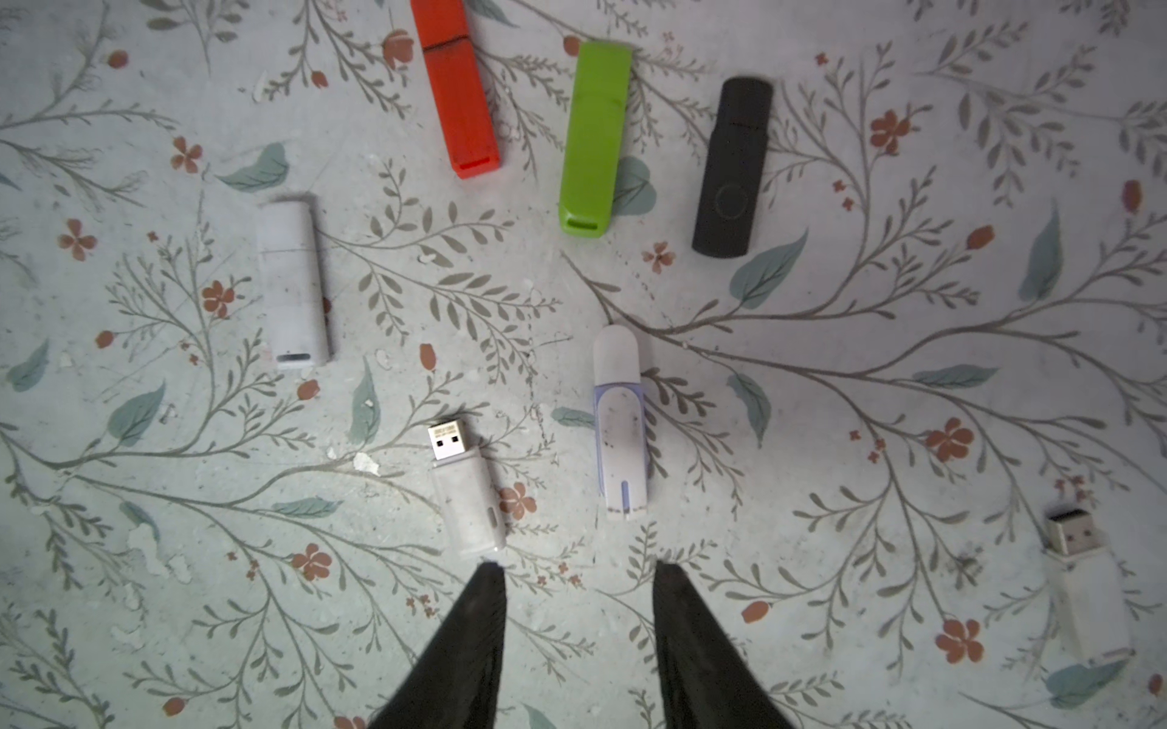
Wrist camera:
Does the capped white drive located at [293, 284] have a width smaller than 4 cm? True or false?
True.
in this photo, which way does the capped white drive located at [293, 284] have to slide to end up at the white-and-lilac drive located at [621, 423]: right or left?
Right.
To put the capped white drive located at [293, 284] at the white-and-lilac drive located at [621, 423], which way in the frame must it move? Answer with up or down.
Down.
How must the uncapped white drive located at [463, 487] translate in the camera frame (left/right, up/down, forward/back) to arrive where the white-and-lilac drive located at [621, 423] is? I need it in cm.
Right 5.9 cm; up 2.3 cm; back 0.6 cm.
